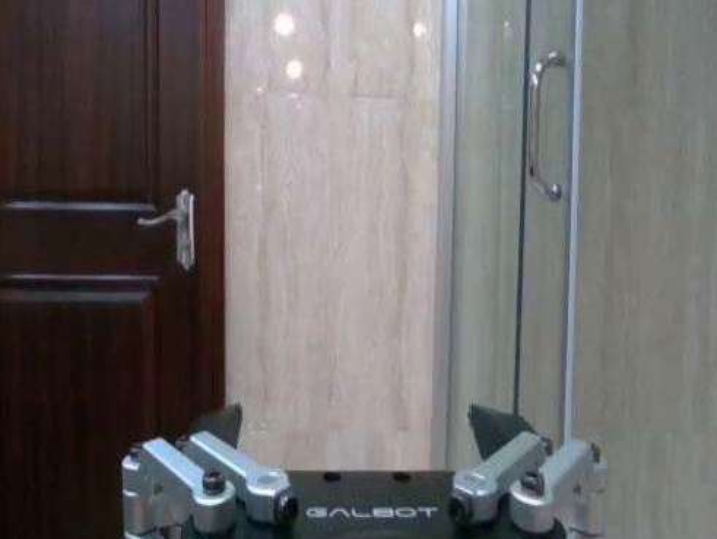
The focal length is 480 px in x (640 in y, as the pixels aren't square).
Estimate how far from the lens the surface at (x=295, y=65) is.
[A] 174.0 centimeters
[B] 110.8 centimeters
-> B
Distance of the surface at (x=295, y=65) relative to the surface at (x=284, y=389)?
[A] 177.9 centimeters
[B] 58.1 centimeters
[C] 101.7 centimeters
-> B
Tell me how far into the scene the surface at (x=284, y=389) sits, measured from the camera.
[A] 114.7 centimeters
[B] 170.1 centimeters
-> A
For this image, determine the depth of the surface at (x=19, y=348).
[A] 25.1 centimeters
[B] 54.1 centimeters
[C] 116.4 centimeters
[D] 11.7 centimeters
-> C
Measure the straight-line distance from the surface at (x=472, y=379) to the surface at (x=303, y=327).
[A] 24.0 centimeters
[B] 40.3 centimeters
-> B
